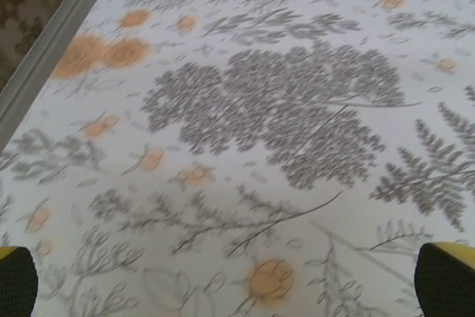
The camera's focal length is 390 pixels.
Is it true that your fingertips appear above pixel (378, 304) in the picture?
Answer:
Yep.
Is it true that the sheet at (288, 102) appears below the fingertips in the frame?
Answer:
Nope.
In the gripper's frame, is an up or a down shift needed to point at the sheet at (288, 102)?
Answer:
Move down.
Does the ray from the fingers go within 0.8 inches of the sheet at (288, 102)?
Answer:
Nope
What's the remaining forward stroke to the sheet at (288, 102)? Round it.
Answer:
About 14 centimeters, forward only.
